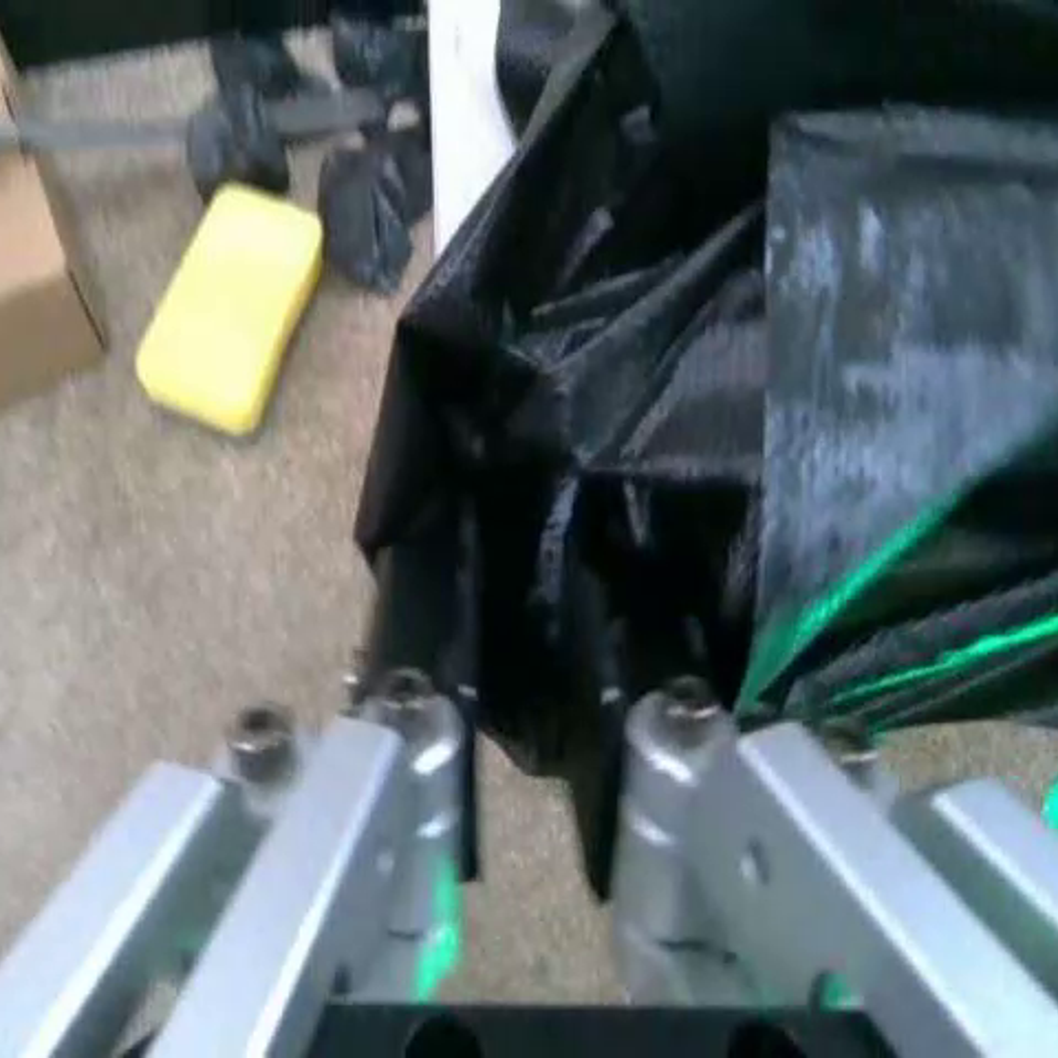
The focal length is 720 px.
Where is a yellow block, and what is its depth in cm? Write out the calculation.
Location: (210, 353)
Edges: (172, 282), (291, 330)
Size in pixels = sqrt((291 - 172)^2 + (330 - 282)^2) = 128 px
Physical size ≈ 7.7 cm
Depth = focal length * physical size / size in pixels = 720 * 7.7 / 128 = 43.3 cm
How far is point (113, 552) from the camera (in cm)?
41.8
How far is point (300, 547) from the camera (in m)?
0.43
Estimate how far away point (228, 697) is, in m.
0.40
